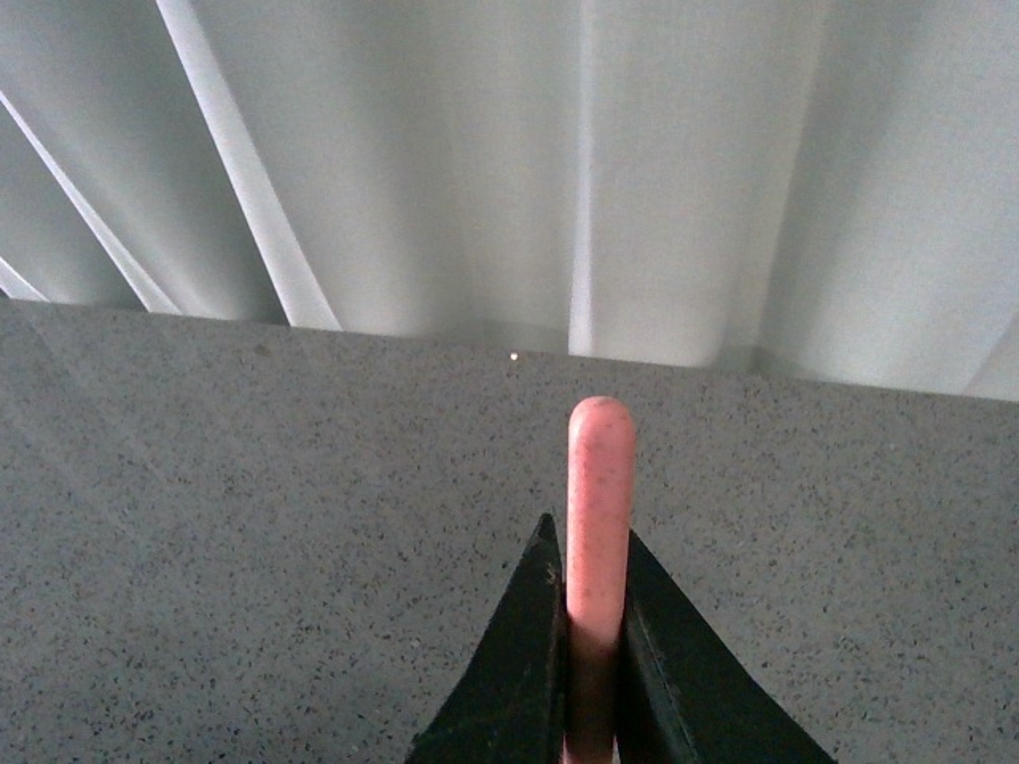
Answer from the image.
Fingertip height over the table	192 millimetres
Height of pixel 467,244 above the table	52 millimetres
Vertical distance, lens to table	281 millimetres
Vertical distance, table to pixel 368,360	0 millimetres
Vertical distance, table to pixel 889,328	38 millimetres
